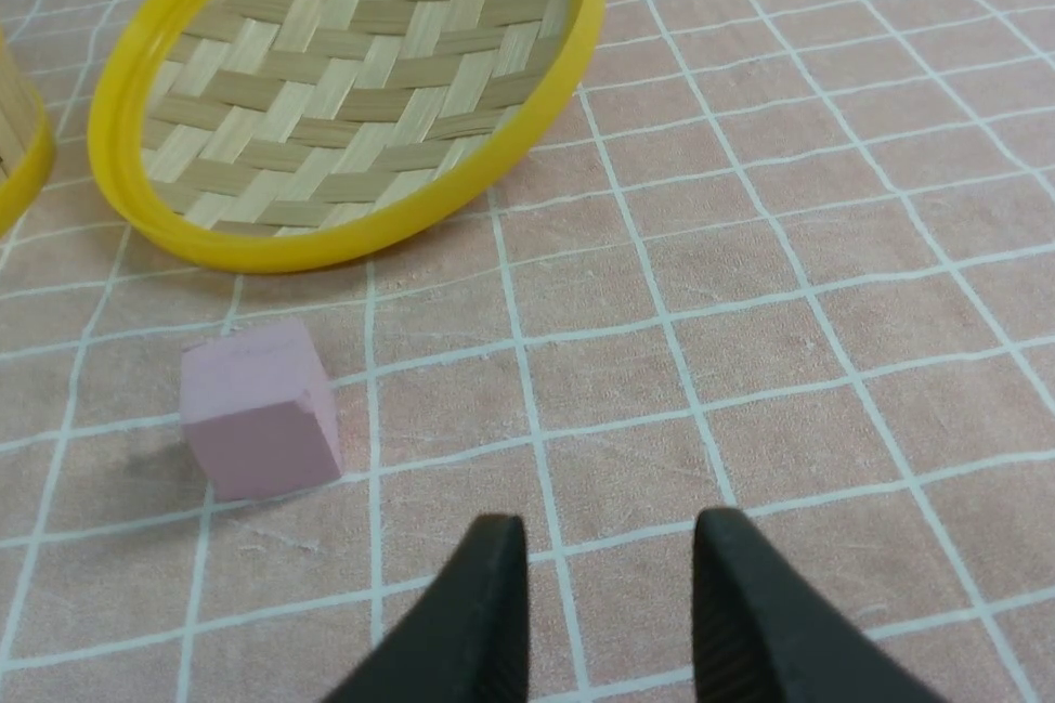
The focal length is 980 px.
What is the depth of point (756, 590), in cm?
9.3
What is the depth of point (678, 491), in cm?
27.0
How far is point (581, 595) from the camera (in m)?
0.25
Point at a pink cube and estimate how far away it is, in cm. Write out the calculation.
Location: (259, 419)
Endpoints: (239, 333), (278, 494)
Span in the image = √((278 − 239)² + (494 − 333)²) = 166 px
True span ≈ 4.8 cm
Depth = focal length × true span / span in the image = 980 × 4.8 / 166 = 28.3 cm
